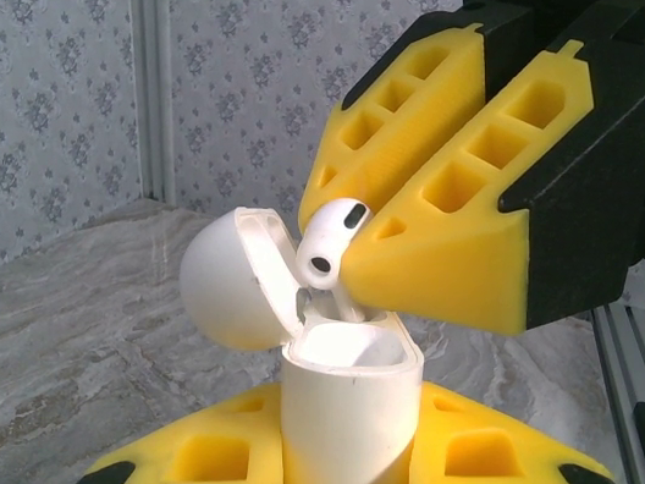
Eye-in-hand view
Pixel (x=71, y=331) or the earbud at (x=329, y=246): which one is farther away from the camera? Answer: pixel (x=71, y=331)
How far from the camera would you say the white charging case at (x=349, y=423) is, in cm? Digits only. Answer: 6.2
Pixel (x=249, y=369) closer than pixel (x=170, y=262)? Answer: yes
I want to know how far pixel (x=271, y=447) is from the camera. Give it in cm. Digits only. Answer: 6.6
